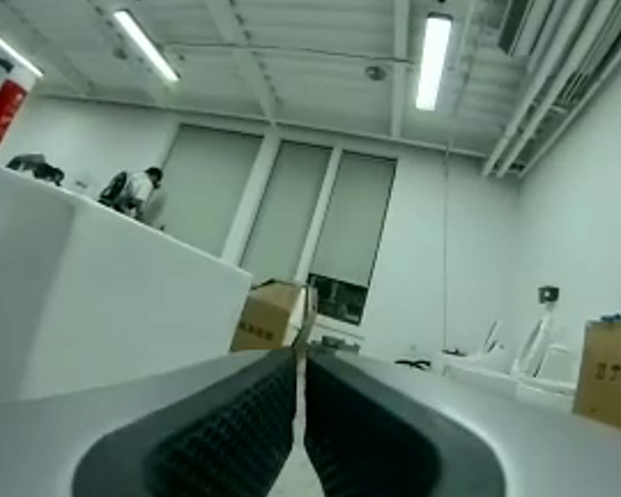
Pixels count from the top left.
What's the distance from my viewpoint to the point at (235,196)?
The camera is 4.46 m from the point at (235,196).
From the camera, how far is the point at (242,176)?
It's roughly 4.50 m from the lens.
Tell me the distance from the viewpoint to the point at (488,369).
I'd say 2.62 m.
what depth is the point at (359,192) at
It's about 4.21 m away.
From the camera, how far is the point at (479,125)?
About 3.51 m from the camera.
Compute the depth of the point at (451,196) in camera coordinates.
Its depth is about 3.90 m.
